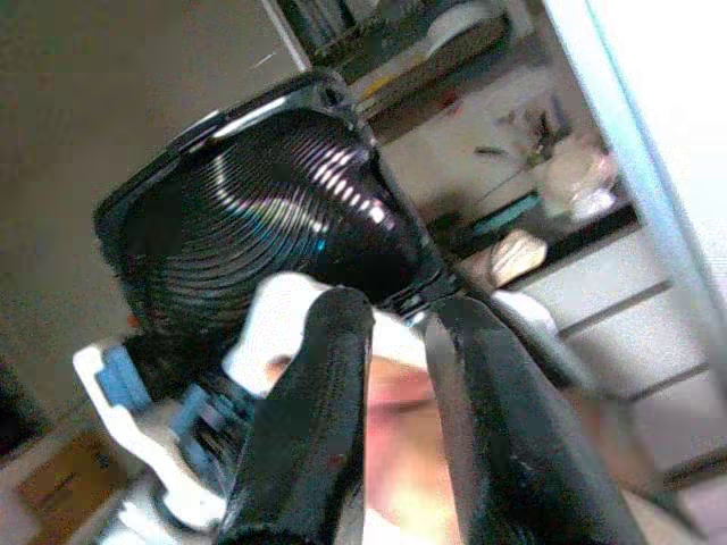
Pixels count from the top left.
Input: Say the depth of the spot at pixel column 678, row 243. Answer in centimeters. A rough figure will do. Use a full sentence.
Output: The depth of the spot at pixel column 678, row 243 is 24 centimeters.
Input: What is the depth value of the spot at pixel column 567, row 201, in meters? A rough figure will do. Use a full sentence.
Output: The spot at pixel column 567, row 201 appears at a camera distance of 0.93 meters.
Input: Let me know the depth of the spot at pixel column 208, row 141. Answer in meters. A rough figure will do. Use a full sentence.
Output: Relative to the camera, the spot at pixel column 208, row 141 sits at a depth of 0.72 meters.
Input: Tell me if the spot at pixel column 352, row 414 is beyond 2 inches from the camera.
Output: yes
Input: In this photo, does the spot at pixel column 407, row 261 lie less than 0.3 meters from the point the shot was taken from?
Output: no
